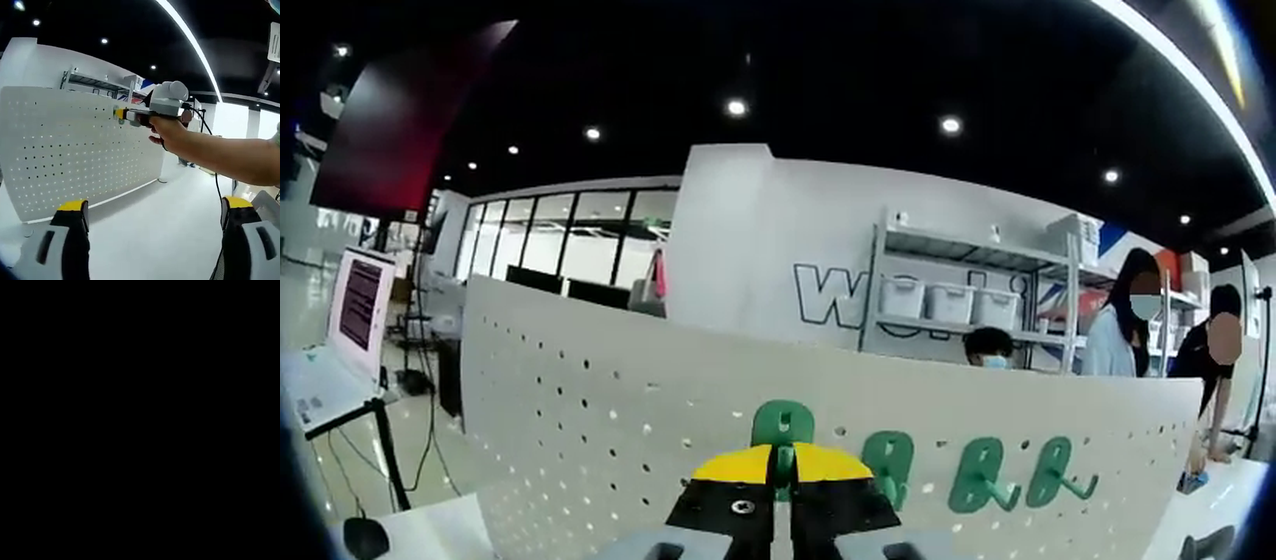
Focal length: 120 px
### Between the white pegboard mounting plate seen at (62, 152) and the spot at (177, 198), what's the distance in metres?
0.48 meters

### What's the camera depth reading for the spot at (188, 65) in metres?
2.97 meters

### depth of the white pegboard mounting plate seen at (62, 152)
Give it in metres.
0.28 meters

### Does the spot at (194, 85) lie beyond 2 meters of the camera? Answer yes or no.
yes

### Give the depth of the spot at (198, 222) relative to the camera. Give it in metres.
0.32 meters

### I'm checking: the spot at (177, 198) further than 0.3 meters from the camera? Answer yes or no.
yes

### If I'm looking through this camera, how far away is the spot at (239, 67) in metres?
2.05 meters

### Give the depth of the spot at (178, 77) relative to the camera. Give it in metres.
4.09 meters

